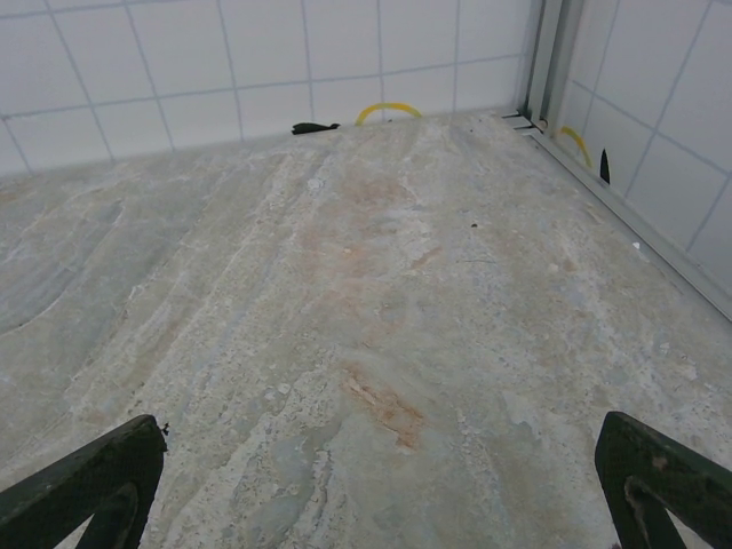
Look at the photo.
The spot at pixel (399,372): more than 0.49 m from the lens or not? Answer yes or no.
no
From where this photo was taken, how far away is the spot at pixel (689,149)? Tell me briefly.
Approximately 0.325 m.
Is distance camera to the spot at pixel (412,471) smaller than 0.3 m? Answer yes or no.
yes
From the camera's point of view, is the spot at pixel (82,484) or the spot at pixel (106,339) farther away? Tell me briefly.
It's the spot at pixel (106,339).
